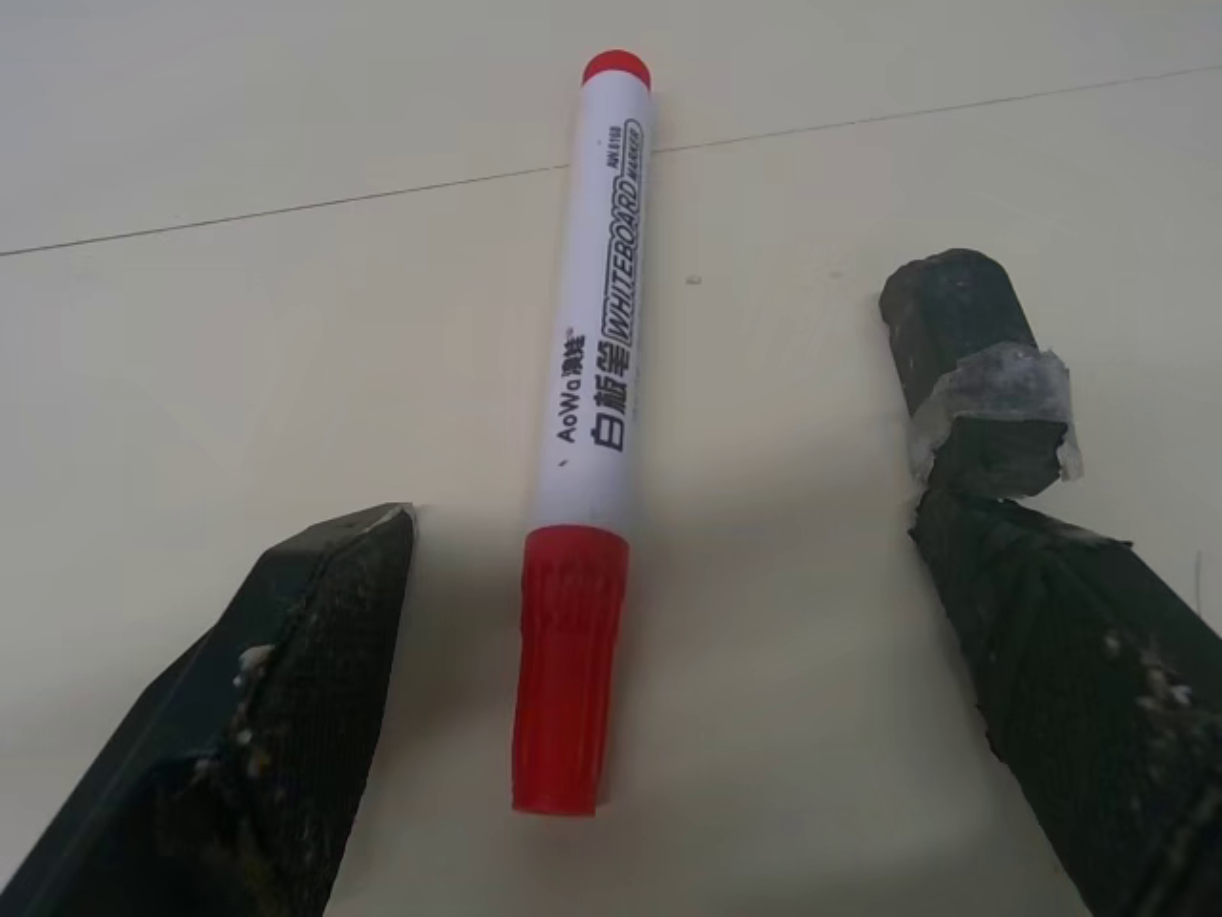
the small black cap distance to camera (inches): 3.8
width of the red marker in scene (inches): 0.5
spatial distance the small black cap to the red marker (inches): 2.0
